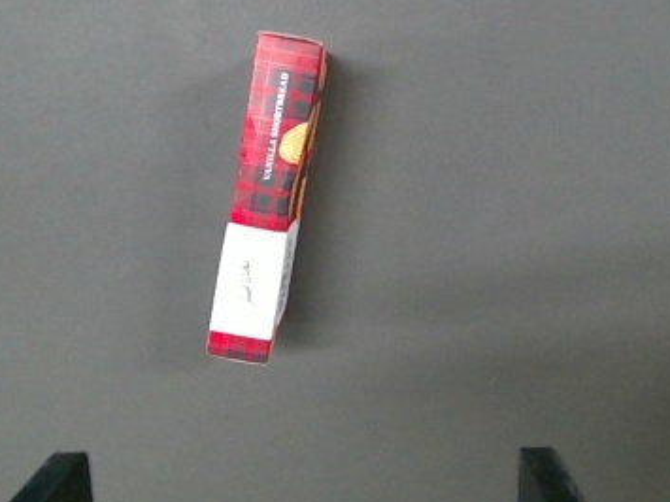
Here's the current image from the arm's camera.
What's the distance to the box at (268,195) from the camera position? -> Approximately 0.465 m
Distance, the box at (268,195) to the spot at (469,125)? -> Approximately 0.178 m
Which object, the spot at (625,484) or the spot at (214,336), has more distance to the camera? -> The spot at (625,484)
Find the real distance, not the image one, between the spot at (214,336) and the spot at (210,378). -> Approximately 0.123 m
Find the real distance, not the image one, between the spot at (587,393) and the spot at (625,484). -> Approximately 0.086 m
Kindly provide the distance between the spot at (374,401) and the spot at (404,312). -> Approximately 0.078 m
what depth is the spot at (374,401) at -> Approximately 0.597 m
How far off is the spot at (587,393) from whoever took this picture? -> Approximately 0.589 m
